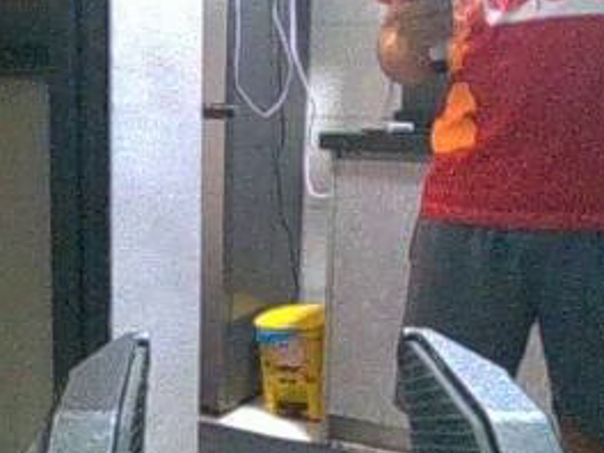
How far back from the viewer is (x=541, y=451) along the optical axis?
0.086 metres

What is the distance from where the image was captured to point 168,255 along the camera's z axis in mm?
1121

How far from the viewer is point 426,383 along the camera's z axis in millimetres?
103

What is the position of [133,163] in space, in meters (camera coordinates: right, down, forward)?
(-0.192, -0.072, 1.043)

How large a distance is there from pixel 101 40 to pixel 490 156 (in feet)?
1.704

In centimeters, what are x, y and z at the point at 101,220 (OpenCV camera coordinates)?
(-21.9, -0.7, 99.9)

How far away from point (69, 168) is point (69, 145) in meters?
0.024

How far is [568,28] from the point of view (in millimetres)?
1148

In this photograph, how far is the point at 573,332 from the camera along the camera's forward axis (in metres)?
1.223

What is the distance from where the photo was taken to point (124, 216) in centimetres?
103.4

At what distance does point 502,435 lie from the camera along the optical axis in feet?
0.284

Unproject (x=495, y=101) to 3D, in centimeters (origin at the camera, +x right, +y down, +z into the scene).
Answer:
(23.5, -15.5, 119.6)

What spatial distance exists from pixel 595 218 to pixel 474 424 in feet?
3.766

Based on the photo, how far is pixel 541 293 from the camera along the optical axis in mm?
1231

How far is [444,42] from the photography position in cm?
113.5
